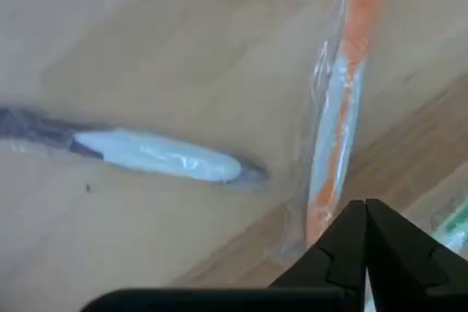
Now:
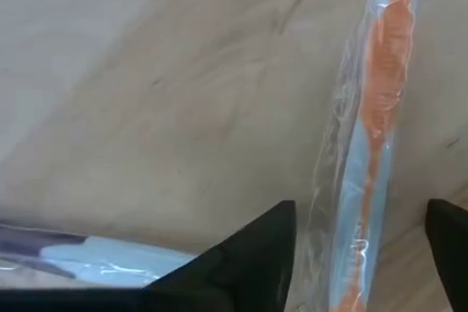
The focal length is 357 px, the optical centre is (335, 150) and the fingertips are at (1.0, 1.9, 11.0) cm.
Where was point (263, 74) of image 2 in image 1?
[269, 13]
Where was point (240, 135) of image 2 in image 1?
[246, 65]
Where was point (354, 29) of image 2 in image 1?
out of view
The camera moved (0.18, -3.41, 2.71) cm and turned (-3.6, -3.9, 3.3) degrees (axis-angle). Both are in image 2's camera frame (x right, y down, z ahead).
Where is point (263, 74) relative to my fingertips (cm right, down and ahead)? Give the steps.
Match in image 1: (269, 13)
Lens distortion: small
Without the rotation = (269, 13) rotated by (3.6, 3.9, -3.3) degrees = (284, -8)
Parallax in y = -8 - 74 = -82 px
Pixels from centre = -8 - 150 = -158 px
Depth = (focal length * move down - pixels from centre * move ahead) / parallax = (357 * (-3.41) - (-158) * 2.71) / (-82) = (-1217.37 - (-428.18)) / (-82) = -789.19 / (-82) = 9.6 cm
Right of the camera = (x - centre x) * depth / focal length = (263 - 335) * 9.6 / 357 = -1.9 cm
Down from the camera = (y - centre y) * depth / focal length = (74 - 150) * 9.6 / 357 = -2.0 cm
From the fingertips = (right, down, depth) - fingertips = (-1.9, -2.0, 9.6) - (1.0, 1.9, 11.0) = (-2.9, -3.9, -1.4) cm
Between the fingers? no
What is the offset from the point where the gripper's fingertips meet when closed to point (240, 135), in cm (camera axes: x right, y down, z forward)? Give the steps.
Match in image 1: (246, 65)
Lens distortion: small
Without the rotation = (246, 65) rotated by (3.6, 3.9, -3.3) degrees = (265, 47)
Parallax in y = 47 - 135 = -88 px
Pixels from centre = 47 - 150 = -103 px
Depth = (focal length * move down - pixels from centre * move ahead) / parallax = (357 * (-3.41) - (-103) * 2.71) / (-88) = (-1217.37 - (-279.13)) / (-88) = -938.24 / (-88) = 10.7 cm
Right of the camera = (x - centre x) * depth / focal length = (240 - 335) * 10.7 / 357 = -2.8 cm
Down from the camera = (y - centre y) * depth / focal length = (135 - 150) * 10.7 / 357 = -0.4 cm
From the fingertips = (right, down, depth) - fingertips = (-2.8, -0.4, 10.7) - (1.0, 1.9, 11.0) = (-3.8, -2.3, -0.3) cm
Between the fingers? no
